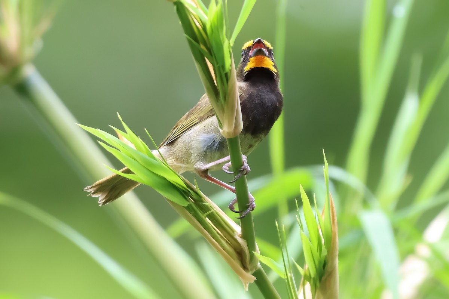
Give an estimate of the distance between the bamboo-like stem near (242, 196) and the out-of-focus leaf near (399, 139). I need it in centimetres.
~19.4 cm
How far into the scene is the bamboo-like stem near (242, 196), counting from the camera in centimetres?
~26.4 cm
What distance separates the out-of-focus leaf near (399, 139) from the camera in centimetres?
~42.8 cm
